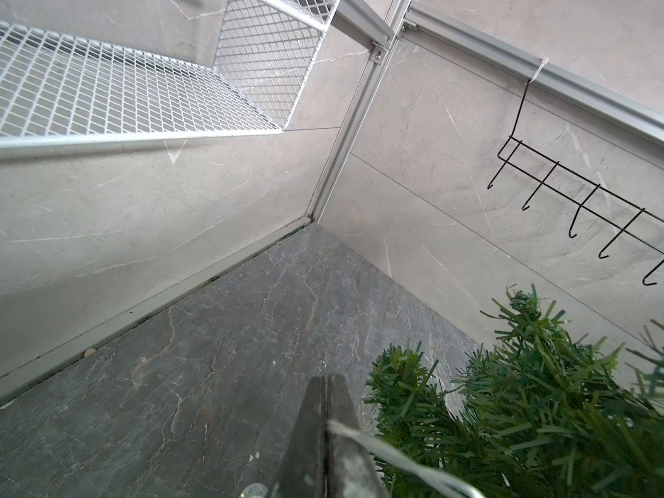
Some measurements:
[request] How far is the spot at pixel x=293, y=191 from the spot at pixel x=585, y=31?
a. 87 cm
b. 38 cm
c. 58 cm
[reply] c. 58 cm
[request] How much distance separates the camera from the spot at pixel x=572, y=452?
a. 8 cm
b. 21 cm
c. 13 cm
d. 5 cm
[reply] c. 13 cm
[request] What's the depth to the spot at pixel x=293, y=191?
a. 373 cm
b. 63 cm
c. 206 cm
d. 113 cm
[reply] b. 63 cm
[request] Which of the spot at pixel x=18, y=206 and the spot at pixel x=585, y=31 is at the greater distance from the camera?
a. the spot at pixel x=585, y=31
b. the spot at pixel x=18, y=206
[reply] a. the spot at pixel x=585, y=31
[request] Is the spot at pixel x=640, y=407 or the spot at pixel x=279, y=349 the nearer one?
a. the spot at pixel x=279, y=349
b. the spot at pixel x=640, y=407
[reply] b. the spot at pixel x=640, y=407
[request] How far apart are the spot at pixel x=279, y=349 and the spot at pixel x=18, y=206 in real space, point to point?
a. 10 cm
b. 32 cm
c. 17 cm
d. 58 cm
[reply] b. 32 cm
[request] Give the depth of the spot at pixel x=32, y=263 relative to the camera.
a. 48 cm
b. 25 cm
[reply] b. 25 cm
